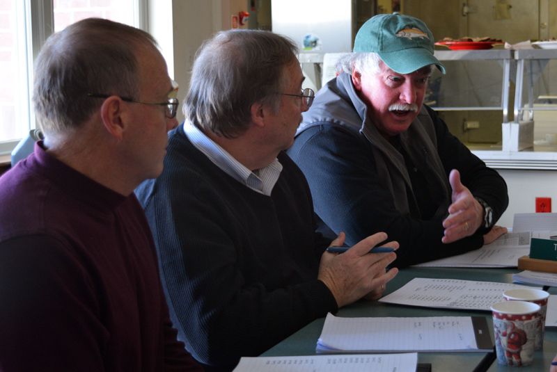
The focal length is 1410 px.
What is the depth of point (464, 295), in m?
2.776
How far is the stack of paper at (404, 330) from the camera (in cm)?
253.3
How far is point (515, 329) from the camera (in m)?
2.381
